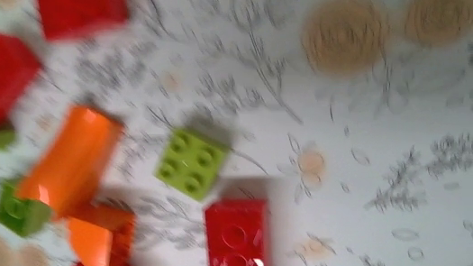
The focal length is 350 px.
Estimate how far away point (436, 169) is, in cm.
16.9
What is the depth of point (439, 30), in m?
0.160
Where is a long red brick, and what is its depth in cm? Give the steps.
Pixel: (236, 259)
Edge pixels: (208, 262), (268, 260)
Size in pixels = sqrt((268 - 208)**2 + (262 - 260)**2) = 60 px
Real size ~ 3.2 cm
Depth = focal length * real size / size in pixels = 350 * 3.2 / 60 = 18.7 cm
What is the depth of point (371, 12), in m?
0.168
